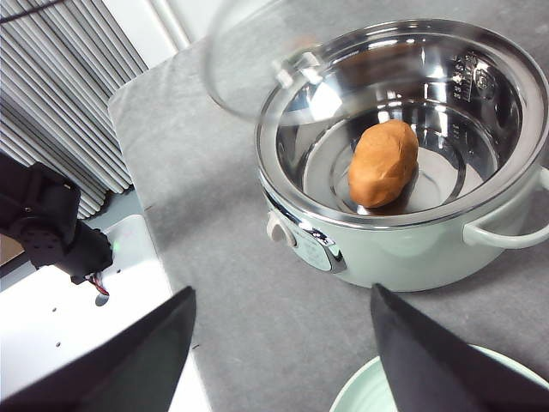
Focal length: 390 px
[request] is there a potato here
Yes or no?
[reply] Yes
